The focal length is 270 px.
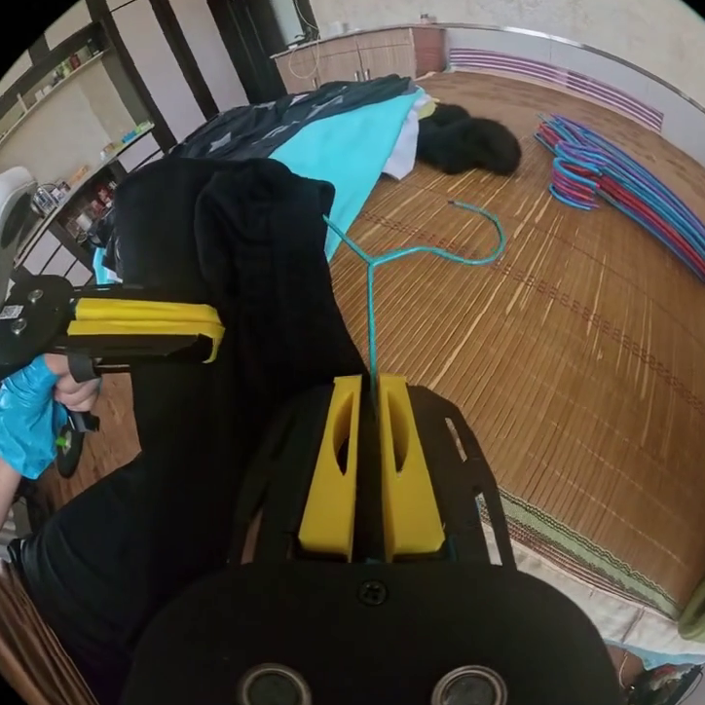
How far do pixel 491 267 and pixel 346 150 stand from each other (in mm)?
279

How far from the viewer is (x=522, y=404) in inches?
7.69

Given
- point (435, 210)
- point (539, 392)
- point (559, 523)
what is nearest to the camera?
point (559, 523)

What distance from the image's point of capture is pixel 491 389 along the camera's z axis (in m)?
0.208

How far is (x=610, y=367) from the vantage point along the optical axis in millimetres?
191

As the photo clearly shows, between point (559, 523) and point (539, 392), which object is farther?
point (539, 392)

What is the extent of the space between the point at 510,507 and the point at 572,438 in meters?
0.080

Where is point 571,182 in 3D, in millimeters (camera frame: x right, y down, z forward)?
(318, -267, 283)

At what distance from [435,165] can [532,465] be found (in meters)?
0.477

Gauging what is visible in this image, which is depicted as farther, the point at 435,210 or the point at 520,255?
the point at 435,210

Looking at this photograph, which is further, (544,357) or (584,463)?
(544,357)

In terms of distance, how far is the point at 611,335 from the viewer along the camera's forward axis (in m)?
0.205

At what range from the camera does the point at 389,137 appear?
37.2cm

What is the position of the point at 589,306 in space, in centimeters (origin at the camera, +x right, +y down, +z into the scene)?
(25.6, -5.8, 22.6)

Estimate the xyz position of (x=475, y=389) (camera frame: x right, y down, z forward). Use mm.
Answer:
(103, 30, 211)

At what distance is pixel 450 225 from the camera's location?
32.2 centimetres

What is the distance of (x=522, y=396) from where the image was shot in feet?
0.652

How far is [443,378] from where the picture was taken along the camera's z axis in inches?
8.73

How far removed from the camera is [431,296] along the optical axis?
0.879 feet

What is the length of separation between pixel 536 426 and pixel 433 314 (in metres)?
0.139

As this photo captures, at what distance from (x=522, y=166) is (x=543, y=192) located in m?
0.100

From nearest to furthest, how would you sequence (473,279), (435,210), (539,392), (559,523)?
(559,523)
(539,392)
(473,279)
(435,210)

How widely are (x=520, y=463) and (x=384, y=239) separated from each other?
11.42 inches
